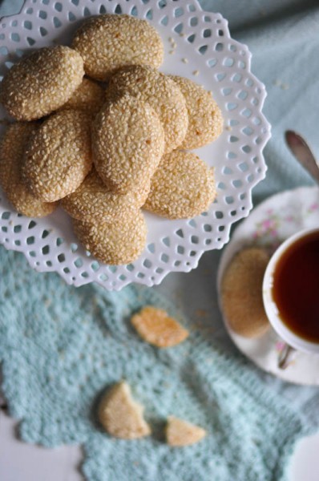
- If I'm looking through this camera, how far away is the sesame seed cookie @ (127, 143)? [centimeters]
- 57.5 centimeters
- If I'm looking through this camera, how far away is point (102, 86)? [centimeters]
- 60.8 centimeters
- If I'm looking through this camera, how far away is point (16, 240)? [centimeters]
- 62.3 centimeters
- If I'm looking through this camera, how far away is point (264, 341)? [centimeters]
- 69.5 centimeters
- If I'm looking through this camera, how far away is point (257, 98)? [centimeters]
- 60.8 centimeters
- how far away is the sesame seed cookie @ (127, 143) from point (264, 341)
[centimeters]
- 21.1 centimeters
